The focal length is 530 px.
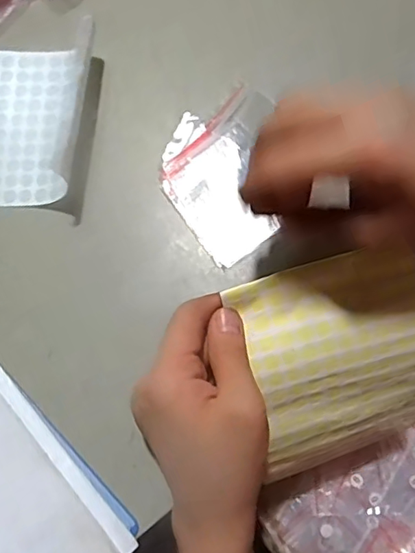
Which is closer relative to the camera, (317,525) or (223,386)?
(223,386)

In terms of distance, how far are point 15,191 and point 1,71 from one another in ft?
0.322

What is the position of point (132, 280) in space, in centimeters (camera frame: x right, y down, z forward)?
(-5.2, 0.4, 37.5)

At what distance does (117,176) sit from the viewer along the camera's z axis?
15.75 inches

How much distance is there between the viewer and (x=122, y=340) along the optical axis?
0.361 m

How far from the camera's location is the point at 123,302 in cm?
36.9

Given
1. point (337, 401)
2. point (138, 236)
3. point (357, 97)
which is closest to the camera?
point (357, 97)

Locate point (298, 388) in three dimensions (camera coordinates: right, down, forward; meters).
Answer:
(0.058, 0.072, 0.334)

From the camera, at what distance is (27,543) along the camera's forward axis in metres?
0.319

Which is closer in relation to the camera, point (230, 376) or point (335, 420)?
point (230, 376)

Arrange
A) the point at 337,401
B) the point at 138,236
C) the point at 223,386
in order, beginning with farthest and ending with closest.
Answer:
1. the point at 138,236
2. the point at 337,401
3. the point at 223,386

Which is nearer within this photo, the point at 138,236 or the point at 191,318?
the point at 191,318

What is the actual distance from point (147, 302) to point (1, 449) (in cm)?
13.0

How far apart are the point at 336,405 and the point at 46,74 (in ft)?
1.051

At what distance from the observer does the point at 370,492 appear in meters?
0.414

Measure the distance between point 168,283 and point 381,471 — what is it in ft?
0.757

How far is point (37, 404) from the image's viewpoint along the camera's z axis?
34.5cm

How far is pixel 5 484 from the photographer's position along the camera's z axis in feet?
1.078

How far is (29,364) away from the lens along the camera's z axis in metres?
0.353

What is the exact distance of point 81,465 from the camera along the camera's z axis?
333 millimetres

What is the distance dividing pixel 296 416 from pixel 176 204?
0.166m

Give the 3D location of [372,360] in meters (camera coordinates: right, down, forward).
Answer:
(0.104, 0.053, 0.330)

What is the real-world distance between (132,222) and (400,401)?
0.227m
